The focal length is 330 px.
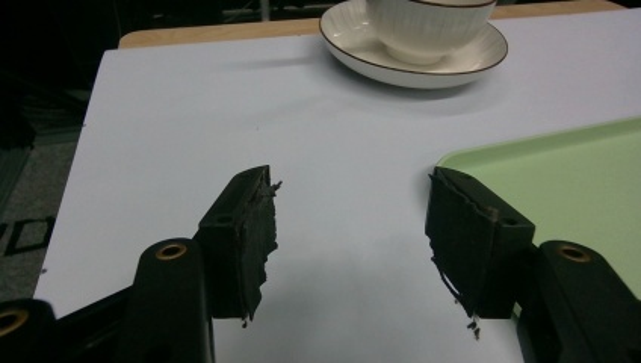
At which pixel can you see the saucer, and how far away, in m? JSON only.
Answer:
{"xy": [404, 76], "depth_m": 0.268}

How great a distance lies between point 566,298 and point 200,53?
35.4 cm

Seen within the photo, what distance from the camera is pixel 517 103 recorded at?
0.297 meters

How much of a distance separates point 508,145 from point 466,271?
0.185 meters

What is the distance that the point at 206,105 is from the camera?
0.891ft

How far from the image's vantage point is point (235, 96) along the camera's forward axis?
283mm

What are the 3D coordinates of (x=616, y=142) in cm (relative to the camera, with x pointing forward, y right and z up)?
(25.8, 23.4, 3.1)

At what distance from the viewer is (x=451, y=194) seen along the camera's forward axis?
90 mm

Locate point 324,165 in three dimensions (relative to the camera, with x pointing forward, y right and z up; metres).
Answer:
(0.230, 0.002, 0.011)

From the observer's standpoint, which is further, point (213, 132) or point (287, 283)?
point (213, 132)

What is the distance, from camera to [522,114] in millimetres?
286

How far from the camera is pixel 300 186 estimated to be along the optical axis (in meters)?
0.215

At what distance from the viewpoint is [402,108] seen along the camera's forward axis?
0.928 feet

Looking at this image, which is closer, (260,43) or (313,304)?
(313,304)

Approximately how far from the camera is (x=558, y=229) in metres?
0.198

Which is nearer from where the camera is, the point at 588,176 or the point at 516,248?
the point at 516,248

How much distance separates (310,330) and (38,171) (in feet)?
4.116

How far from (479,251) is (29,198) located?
4.145 feet
